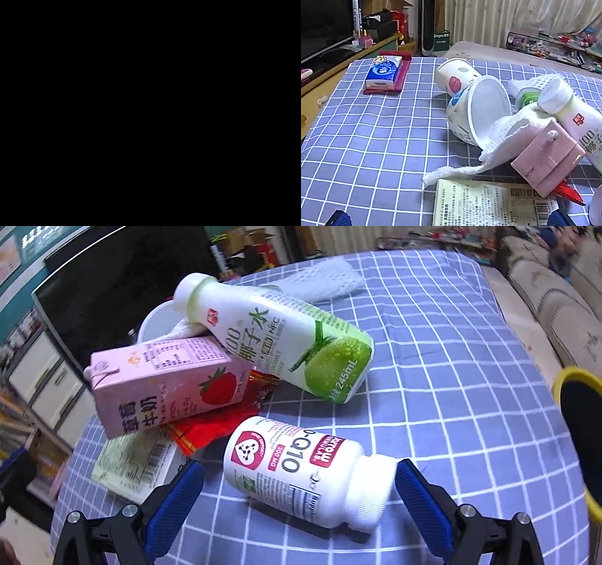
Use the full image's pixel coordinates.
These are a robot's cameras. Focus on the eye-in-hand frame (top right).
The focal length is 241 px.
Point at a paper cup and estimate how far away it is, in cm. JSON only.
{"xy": [454, 73], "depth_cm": 35.7}
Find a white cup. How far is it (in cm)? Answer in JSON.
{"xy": [480, 117], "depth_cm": 29.7}
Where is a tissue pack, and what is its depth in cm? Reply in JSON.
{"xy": [384, 73], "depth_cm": 40.4}
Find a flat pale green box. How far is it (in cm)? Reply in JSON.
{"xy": [487, 222], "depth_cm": 19.6}
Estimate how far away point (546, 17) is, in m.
2.36
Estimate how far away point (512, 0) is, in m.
2.33
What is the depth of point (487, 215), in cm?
20.2
